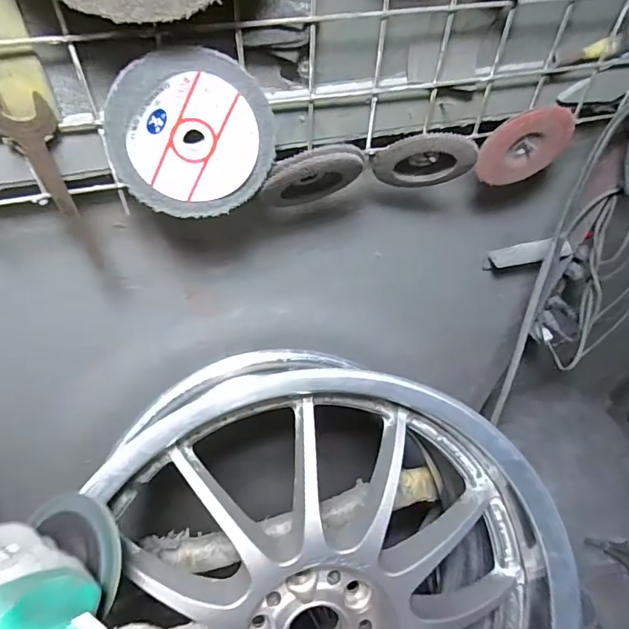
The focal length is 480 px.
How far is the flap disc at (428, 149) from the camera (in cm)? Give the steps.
Endpoints: (371, 167), (478, 153)
Real size ≈ 9.9 cm
Apparent size = √((478 − 371)² + (167 − 153)²) = 108 px
Distance = focal length × real size ÷ apparent size = 480 × 9.9 ÷ 108 = 44.0 cm
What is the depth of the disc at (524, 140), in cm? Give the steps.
Endpoints: (475, 174), (573, 115)
Real size ≈ 11.1 cm
Apparent size = √((573 − 475)² + (174 − 115)²) = 114 px
Distance = focal length × real size ÷ apparent size = 480 × 11.1 ÷ 114 = 46.7 cm
